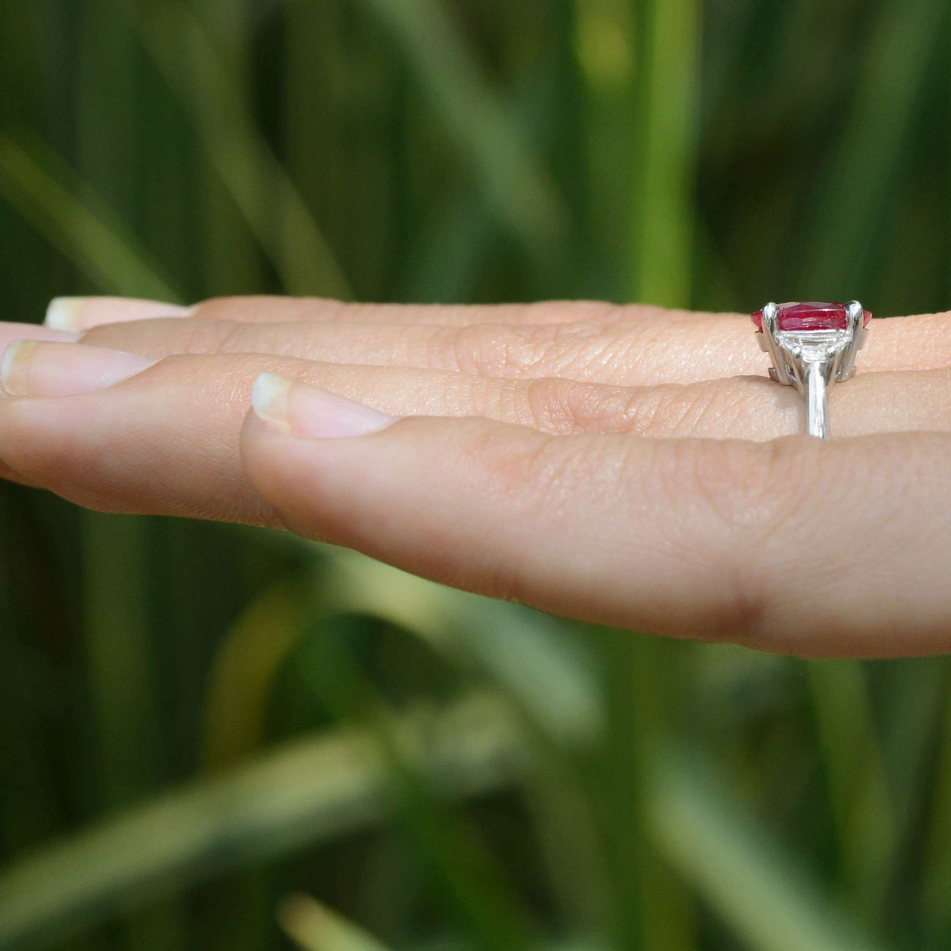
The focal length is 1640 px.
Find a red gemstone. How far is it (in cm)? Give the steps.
Position in the image: (809, 317)
Endpoints: (753, 318), (871, 316)
Size in the image = sqrt((871 - 753)^2 + (318 - 316)^2) = 118 px
True size ≈ 1.0 cm
Distance = focal length * true size / size in the image = 1640 * 1.0 / 118 = 13.9 cm
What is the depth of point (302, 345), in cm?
15.1
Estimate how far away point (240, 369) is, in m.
0.135
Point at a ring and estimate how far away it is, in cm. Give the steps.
Position in the image: (812, 349)
Endpoints: (809, 303), (820, 438)
Size in the image = sqrt((820 - 809)^2 + (438 - 303)^2) = 135 px
True size ≈ 1.2 cm
Distance = focal length * true size / size in the image = 1640 * 1.2 / 135 = 14.6 cm
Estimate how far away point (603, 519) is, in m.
0.122
